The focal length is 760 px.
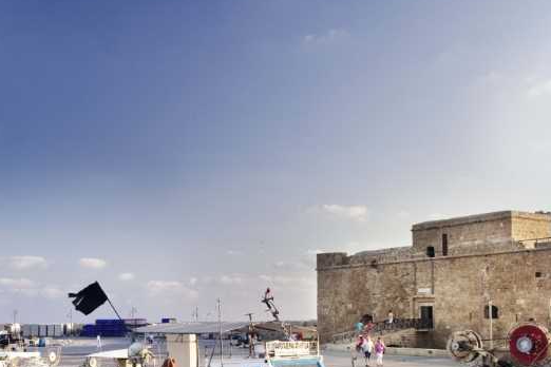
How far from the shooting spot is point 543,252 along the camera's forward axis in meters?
34.9

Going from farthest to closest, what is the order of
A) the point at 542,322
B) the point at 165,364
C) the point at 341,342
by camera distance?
the point at 341,342
the point at 542,322
the point at 165,364

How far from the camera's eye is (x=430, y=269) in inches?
1561

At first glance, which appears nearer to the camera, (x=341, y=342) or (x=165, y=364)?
(x=165, y=364)

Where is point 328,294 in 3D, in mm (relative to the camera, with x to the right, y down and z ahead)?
(3170, 6674, 45800)

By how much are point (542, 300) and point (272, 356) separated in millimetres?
24647

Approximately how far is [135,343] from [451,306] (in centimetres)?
2360

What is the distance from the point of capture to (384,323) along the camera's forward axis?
4104 centimetres

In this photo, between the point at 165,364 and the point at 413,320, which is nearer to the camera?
the point at 165,364

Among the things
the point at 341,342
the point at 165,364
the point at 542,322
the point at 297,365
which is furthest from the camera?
the point at 341,342

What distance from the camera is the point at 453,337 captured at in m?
11.7

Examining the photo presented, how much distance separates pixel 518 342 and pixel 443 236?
1129 inches

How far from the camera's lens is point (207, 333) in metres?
18.6

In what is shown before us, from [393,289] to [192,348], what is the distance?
21771 mm

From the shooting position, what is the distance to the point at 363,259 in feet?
143

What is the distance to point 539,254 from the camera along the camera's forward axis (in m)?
35.0

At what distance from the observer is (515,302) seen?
35753mm

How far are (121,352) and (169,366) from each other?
65.2 ft

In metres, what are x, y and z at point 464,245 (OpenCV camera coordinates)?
(9.30, 3.06, 38.10)

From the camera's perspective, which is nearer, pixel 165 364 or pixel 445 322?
pixel 165 364

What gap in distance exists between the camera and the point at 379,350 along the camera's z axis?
1230 inches

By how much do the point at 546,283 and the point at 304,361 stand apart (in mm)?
24092

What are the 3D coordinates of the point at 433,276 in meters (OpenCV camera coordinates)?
(8.04, 4.79, 39.43)
